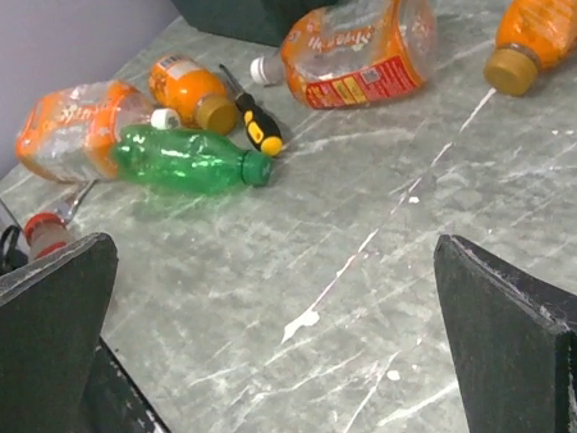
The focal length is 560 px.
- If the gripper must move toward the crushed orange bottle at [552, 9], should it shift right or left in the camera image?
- right
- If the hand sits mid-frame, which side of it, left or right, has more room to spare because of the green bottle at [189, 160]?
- right
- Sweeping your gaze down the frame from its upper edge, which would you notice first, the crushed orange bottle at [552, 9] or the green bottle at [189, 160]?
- the crushed orange bottle
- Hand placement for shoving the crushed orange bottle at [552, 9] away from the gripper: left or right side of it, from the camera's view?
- left
